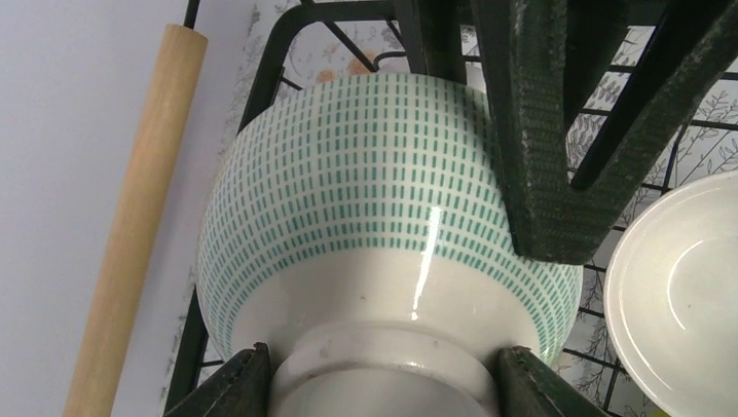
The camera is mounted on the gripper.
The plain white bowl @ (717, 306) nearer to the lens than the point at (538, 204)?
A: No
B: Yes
A
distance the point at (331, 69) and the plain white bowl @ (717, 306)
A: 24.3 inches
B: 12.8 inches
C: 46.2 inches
B
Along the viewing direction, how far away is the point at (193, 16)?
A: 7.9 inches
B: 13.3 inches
A
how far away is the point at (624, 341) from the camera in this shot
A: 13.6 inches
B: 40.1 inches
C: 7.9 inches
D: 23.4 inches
C
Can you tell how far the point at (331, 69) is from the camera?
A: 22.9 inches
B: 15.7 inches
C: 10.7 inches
B
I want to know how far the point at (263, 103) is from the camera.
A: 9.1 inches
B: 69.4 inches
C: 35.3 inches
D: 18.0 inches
A
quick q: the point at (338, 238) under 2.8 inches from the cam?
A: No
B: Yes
A
